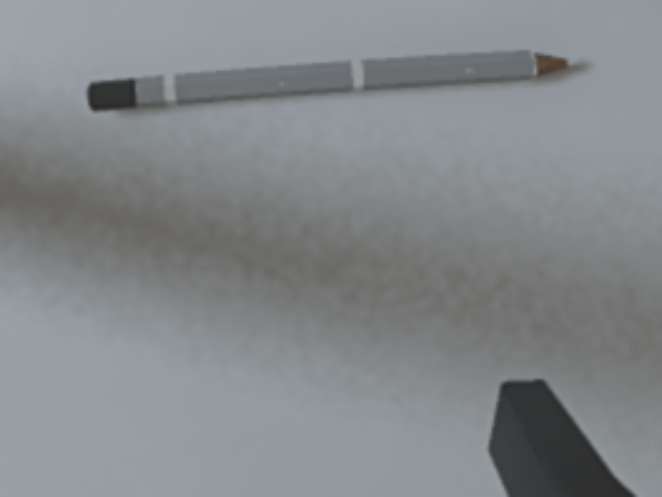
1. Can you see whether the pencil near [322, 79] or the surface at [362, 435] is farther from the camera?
The surface at [362, 435]
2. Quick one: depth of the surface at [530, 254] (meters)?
Approx. 0.260 m
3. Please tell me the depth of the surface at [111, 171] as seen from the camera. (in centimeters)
Approx. 23.8 cm
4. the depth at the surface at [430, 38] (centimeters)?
Approx. 23.1 cm
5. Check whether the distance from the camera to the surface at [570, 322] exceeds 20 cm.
Yes
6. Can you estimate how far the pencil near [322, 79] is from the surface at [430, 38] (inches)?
Approx. 1.4 in
